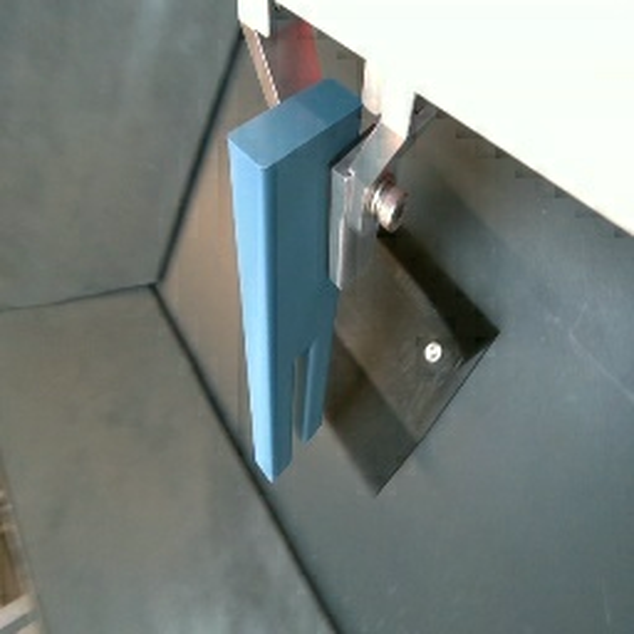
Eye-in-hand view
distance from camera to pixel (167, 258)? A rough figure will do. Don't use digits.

Seventeen inches.

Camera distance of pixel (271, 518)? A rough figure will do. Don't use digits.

Fourteen inches.

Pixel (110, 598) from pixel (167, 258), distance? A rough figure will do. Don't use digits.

Ten inches.

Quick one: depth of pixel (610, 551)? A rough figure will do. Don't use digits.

Eight inches.

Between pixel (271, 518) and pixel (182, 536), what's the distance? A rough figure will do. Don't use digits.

Three inches.

